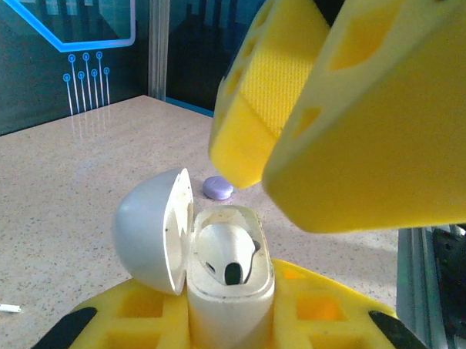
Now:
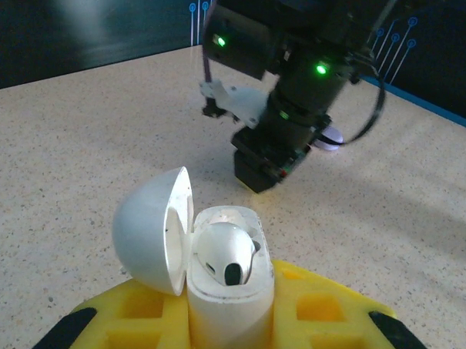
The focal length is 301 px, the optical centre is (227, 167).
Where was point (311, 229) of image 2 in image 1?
hidden
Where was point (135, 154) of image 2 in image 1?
[3, 246]
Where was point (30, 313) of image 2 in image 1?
out of view
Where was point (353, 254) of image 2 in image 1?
hidden
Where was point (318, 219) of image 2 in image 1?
hidden
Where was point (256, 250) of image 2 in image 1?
on the gripper
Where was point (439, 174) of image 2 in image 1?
hidden
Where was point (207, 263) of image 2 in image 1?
moved
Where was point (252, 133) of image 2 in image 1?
hidden
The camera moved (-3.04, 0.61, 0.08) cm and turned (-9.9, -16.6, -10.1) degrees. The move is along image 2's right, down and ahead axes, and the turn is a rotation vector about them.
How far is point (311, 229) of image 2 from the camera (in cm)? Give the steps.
Match in image 1: hidden, so can't triangulate
Depth by eye: about 35.4 cm
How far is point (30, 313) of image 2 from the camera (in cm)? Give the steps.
Match in image 1: out of view, so can't triangulate
Depth by eye: about 25.5 cm
